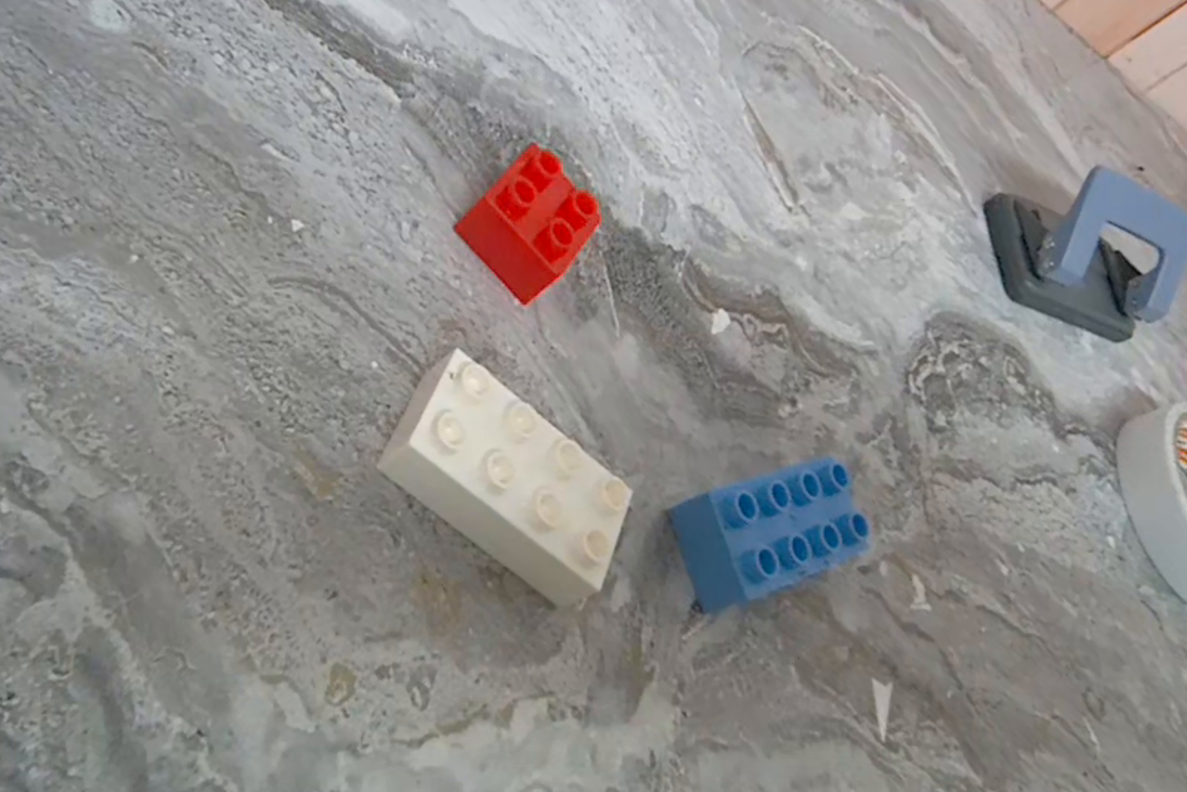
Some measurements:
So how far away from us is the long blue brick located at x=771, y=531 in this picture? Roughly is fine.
12 in
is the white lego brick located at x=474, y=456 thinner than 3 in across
yes
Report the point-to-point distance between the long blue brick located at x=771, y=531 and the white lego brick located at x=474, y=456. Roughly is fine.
4 in
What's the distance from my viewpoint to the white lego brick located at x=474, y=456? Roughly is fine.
10 in
